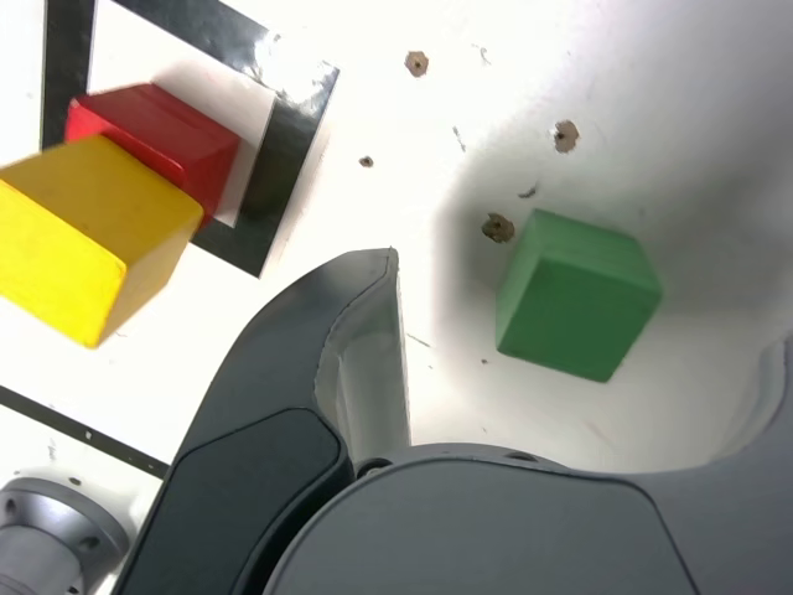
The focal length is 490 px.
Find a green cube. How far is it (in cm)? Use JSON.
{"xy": [571, 293], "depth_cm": 14.9}
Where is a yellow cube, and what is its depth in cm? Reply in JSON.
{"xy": [88, 237], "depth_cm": 12.4}
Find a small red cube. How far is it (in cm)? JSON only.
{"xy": [159, 135], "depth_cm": 15.8}
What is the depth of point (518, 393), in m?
0.23
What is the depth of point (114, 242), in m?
0.13
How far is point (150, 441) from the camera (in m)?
0.30
